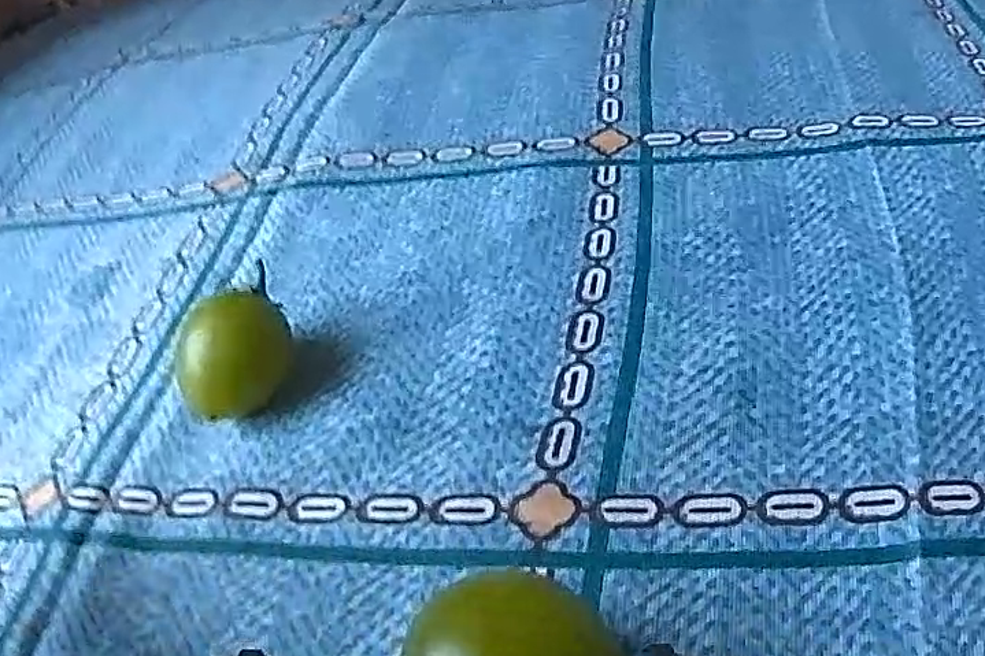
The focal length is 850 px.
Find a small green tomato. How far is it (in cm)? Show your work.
Location: (230, 348)
Opposite edges: (206, 298), (258, 410)
Span in pixels = √((258 - 206)² + (410 - 298)²) = 123 px
Physical span ≈ 2.9 cm
Depth = focal length × physical span / span in pixels = 850 × 2.9 / 123 = 20.0 cm
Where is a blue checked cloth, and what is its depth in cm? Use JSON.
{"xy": [915, 311], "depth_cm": 16.6}
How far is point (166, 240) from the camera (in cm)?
25.8
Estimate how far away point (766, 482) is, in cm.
15.3
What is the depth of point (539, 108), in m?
0.253
